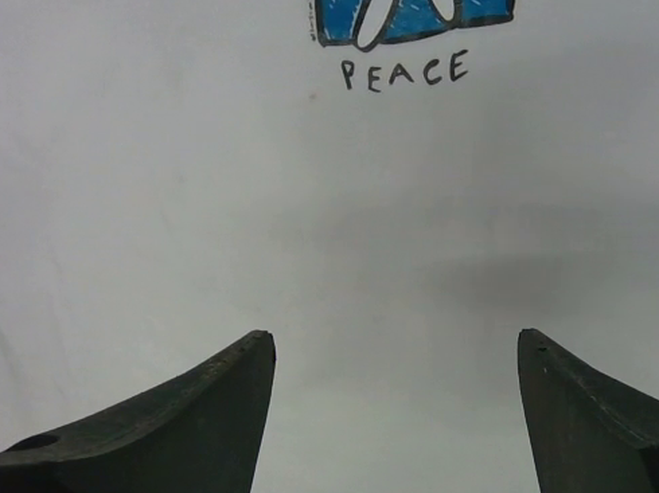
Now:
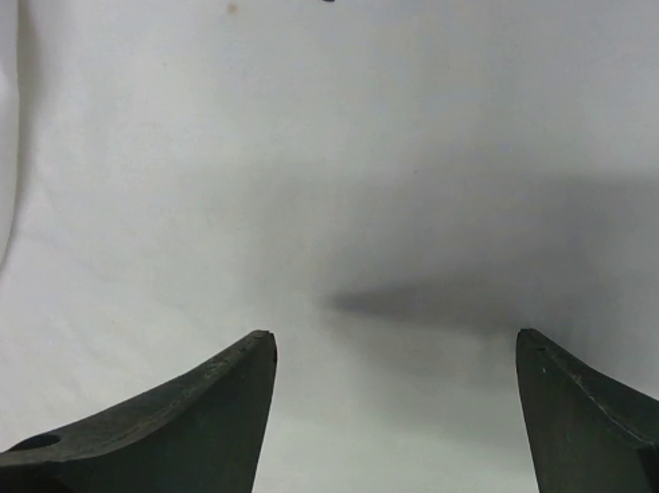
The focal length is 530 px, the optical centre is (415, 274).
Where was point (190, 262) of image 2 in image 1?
[268, 275]
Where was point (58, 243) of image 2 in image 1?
[168, 264]
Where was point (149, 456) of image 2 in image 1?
on the gripper
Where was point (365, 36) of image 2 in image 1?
[400, 114]
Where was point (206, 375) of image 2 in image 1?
on the gripper
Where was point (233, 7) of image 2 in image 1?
[313, 96]
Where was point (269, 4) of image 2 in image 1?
[338, 94]
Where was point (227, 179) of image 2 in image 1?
[301, 212]
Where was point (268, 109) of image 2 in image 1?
[333, 162]
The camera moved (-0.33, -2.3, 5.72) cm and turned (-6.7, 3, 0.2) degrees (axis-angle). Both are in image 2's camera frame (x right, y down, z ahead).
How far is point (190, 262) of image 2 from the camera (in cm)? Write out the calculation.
Match in image 1: (268, 275)
Lens distortion: small
Without the rotation = (268, 275) rotated by (6.7, -3, -0.2) degrees = (236, 213)
Shift in y = 213 - 262 = -49 px
Pixels from centre = 213 - 274 = -61 px
Depth = (focal length * move down - pixels from centre * move ahead) / shift = (530 * (-2.3) - (-61) * 5.72) / (-49) = (-1219 - (-348.92)) / (-49) = -870.08 / (-49) = 17.8 cm
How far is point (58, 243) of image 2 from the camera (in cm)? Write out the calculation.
Match in image 1: (168, 264)
Lens distortion: small
Without the rotation = (168, 264) rotated by (6.7, -3, -0.2) degrees = (131, 201)
Shift in x = 131 - 58 = 73 px
Pixels from centre = 131 - 415 = -284 px
Depth = (focal length * move right - pixels from centre * move ahead) / shift = (530 * (-0.33) - (-284) * 5.72) / 73 = (-174.9 - (-1624.48)) / 73 = 1449.58 / 73 = 19.9 cm
